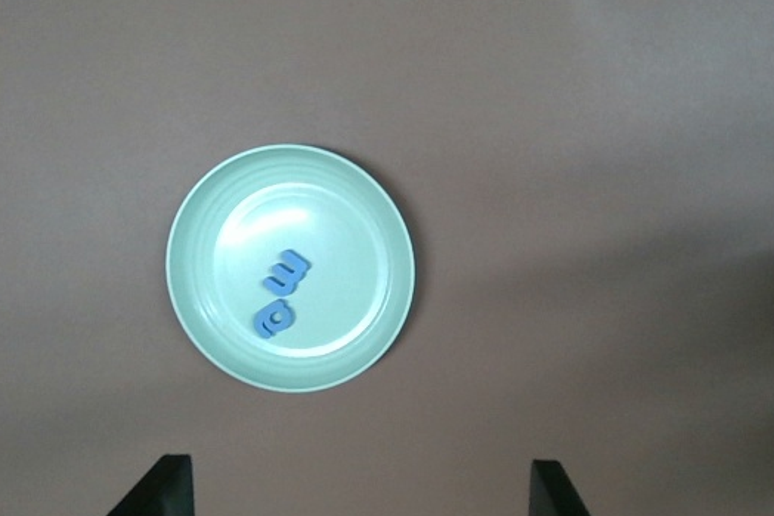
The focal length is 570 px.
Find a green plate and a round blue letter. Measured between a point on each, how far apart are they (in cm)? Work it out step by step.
Green plate: at (219, 206), depth: about 46.5 cm
Round blue letter: at (274, 317), depth: about 48.2 cm
Offset across the image: about 10.0 cm
Depth offset = 48.2 - 46.5 = 1.7 cm
Distance = sqrt(offset across the image^2 + depth offset^2) = sqrt(10.0^2 + 1.7^2) = 10.1 cm
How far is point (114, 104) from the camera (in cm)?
46.5
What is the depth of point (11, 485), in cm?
52.2
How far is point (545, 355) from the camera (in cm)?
48.6
